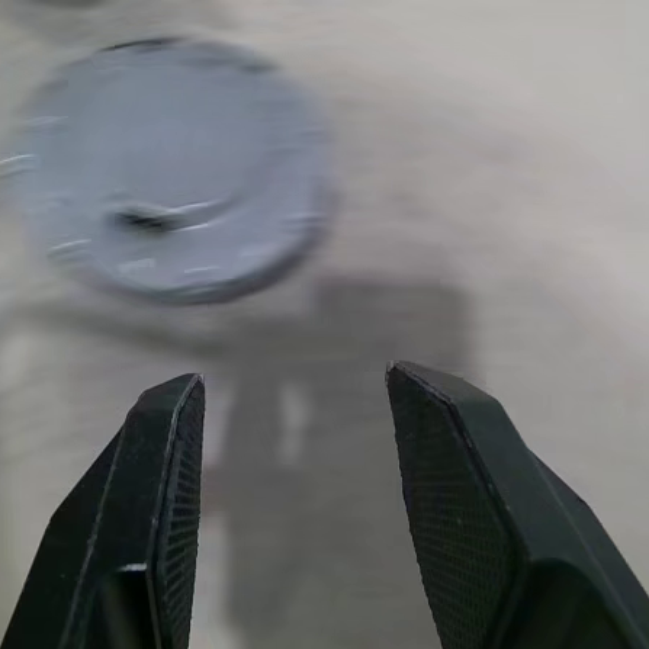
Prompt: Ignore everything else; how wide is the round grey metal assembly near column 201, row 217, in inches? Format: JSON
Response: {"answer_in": 3.4}

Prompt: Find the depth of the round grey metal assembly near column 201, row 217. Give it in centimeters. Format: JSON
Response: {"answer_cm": 14.4}

